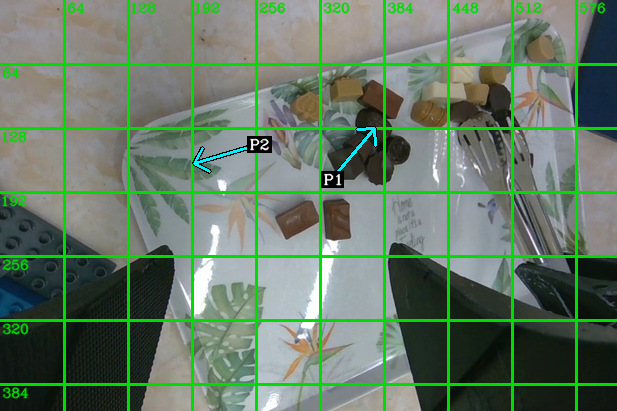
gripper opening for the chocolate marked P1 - 3.4 centimeters
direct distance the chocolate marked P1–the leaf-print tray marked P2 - 16.0 centimeters
